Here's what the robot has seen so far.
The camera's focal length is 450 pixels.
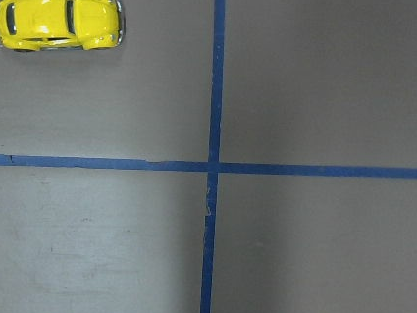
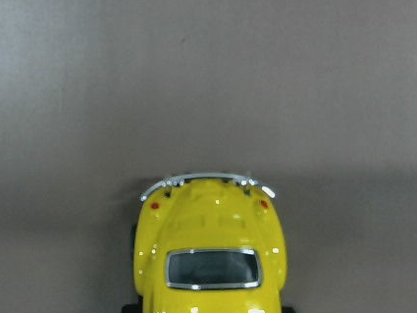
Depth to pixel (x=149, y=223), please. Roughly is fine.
14 centimeters.
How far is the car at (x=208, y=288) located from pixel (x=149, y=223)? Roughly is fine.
3 centimeters.
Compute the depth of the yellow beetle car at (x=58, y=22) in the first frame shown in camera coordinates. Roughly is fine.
38 centimeters.
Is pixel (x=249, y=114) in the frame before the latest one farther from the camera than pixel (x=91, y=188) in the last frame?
Yes.
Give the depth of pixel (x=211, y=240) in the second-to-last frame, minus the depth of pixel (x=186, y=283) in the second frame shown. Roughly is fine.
32 centimeters.
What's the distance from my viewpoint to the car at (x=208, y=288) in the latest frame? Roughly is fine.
12 centimeters.
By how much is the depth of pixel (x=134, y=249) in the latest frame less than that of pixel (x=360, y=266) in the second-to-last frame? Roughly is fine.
32 centimeters.
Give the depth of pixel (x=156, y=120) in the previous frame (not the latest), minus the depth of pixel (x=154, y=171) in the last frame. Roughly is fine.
27 centimeters.
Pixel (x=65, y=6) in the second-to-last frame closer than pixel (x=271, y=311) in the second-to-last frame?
Yes.
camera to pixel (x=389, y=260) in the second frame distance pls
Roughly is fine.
16 centimeters.
